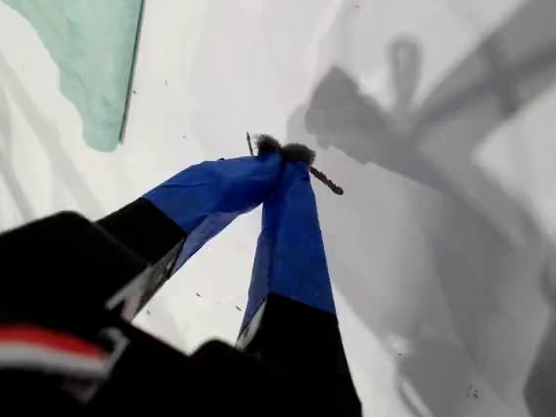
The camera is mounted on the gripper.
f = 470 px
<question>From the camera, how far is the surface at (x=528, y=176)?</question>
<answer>0.126 metres</answer>
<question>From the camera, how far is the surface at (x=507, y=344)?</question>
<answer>0.144 metres</answer>
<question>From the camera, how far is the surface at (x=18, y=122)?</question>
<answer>0.481 metres</answer>
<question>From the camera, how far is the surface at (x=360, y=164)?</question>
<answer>0.164 metres</answer>
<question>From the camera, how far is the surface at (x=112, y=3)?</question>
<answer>0.242 metres</answer>
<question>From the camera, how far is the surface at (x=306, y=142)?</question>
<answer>0.179 metres</answer>
